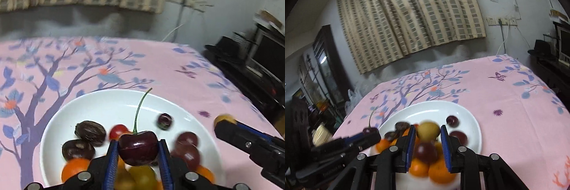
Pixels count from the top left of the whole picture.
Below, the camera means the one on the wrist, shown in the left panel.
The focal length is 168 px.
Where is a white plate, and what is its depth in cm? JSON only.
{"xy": [99, 106], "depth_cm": 28.0}
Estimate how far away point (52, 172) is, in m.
0.164
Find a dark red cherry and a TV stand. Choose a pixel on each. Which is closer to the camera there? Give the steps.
Dark red cherry: pixel (139, 151), depth ~ 10.9 cm
TV stand: pixel (257, 87), depth ~ 86.7 cm
Compare the depths: 10.9 < 86.7
Answer: dark red cherry
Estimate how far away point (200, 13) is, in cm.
108.3
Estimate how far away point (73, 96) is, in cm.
31.3
